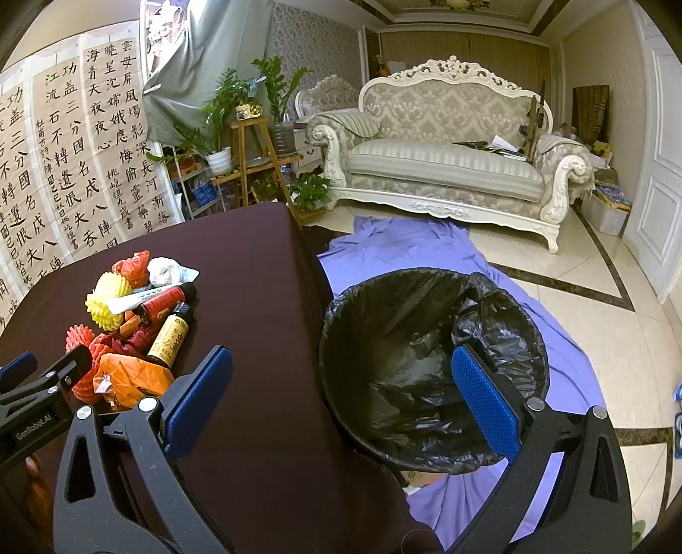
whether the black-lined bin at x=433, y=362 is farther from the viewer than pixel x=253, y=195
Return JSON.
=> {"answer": false}
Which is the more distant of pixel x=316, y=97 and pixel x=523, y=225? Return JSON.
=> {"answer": "pixel x=316, y=97"}
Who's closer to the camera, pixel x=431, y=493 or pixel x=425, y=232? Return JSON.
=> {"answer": "pixel x=431, y=493"}
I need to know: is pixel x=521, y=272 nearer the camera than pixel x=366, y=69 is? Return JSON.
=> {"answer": true}
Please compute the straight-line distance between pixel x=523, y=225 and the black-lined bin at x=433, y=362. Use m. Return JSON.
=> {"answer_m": 1.39}
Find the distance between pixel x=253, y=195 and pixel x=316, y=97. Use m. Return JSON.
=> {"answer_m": 2.19}
